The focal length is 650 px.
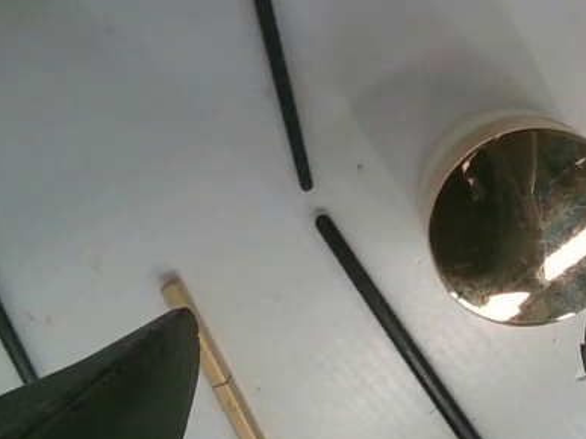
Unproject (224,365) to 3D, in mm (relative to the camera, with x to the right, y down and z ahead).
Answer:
(-23, 53, 238)

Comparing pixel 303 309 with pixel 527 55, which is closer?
pixel 527 55

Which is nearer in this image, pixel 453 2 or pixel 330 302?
pixel 453 2

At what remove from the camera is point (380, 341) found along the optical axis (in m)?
0.229

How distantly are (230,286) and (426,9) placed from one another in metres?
0.112

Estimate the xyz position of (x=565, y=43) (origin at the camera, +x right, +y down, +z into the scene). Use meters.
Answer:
(0.085, -0.055, 0.193)

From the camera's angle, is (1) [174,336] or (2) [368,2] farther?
(2) [368,2]

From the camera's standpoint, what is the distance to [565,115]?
7.85 inches

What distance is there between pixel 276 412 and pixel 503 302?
0.108 metres

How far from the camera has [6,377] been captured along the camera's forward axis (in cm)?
25.2

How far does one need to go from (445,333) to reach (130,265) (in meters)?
0.112

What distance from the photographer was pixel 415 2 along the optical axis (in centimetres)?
19.7

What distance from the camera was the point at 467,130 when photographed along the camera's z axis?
20.5cm

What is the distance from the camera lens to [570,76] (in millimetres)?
196

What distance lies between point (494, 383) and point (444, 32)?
125mm

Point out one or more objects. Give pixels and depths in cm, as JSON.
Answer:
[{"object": "thin black brush", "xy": [433, 394], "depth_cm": 22.9}, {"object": "wooden pencil", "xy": [249, 438], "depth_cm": 24.4}, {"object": "gold lid", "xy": [529, 224], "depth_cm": 16.2}]

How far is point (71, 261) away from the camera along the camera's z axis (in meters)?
0.236

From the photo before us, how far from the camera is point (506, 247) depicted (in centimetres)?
16.5
